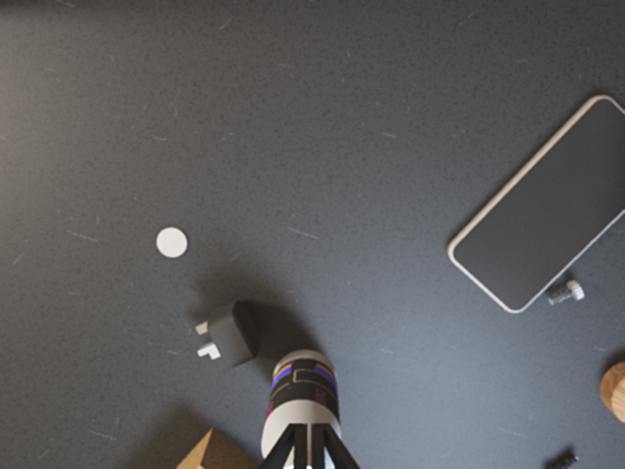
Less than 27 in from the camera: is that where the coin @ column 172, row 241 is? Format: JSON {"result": true}
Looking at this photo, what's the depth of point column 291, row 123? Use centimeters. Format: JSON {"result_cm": 39.7}
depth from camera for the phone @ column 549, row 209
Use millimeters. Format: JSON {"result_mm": 399}
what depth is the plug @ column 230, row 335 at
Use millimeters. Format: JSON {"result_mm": 391}
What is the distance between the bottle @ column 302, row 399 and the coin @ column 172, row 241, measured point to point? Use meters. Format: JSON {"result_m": 0.153}
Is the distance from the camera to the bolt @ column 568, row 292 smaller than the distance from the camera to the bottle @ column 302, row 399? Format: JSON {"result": false}
